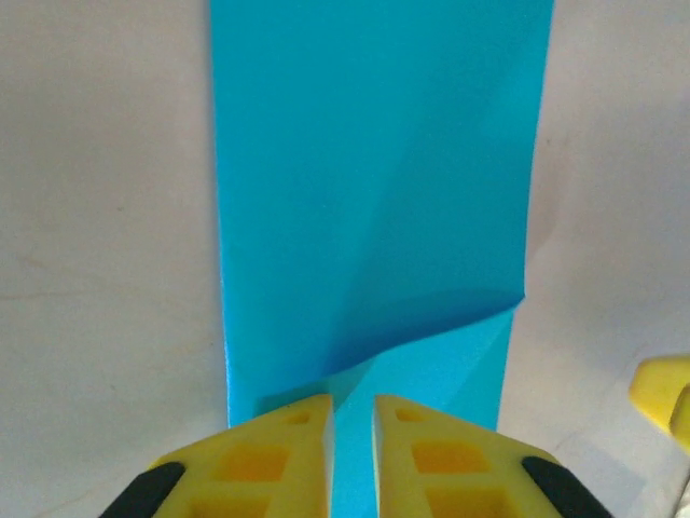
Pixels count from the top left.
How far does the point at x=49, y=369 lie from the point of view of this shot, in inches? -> About 3.1 in from the camera.
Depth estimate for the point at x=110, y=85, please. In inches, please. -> 2.9 in.
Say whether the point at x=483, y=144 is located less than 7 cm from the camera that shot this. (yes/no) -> no
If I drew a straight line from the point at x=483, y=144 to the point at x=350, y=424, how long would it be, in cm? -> Best guess: 8.6 cm.
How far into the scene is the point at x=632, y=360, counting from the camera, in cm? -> Roughly 20.0 cm.
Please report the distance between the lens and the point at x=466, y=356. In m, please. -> About 0.136 m.
